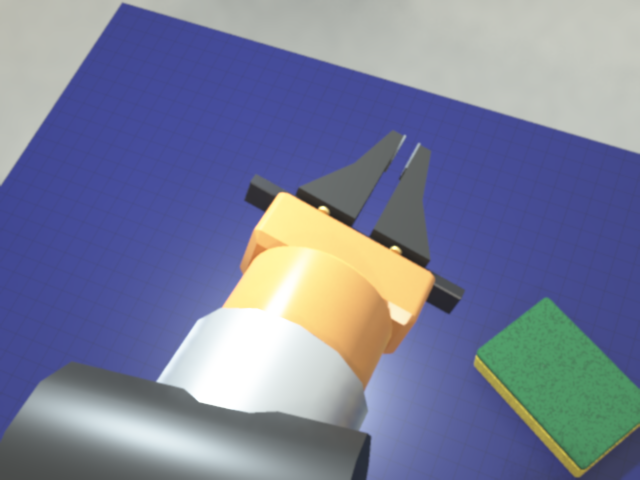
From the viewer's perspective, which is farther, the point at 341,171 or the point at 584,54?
the point at 584,54

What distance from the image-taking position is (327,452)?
0.27 meters

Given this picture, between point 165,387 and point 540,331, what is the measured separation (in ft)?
1.17

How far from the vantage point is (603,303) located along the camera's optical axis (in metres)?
0.63

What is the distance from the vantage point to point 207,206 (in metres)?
0.68

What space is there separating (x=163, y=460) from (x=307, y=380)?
2.35 inches

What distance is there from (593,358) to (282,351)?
339 millimetres

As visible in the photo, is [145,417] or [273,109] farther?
[273,109]

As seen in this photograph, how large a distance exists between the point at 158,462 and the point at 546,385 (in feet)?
1.21

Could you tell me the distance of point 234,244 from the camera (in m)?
0.67

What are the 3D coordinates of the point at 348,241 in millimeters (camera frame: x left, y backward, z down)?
(-12, -367, 1)

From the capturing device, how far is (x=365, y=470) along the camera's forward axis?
1.025 ft

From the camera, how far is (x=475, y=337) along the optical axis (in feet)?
2.04

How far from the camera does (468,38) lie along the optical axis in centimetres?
161.6

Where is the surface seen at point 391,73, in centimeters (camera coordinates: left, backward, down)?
(-12.5, -159.0, -29.1)

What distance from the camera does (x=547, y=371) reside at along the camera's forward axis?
58.1 cm

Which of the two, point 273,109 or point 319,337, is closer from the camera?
point 319,337
